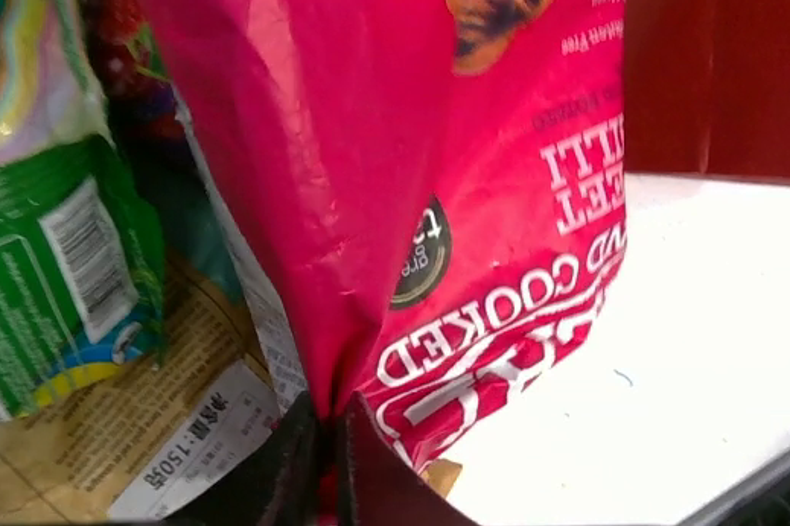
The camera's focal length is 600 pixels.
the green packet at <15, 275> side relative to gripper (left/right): Left.
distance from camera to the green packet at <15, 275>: 12 centimeters.
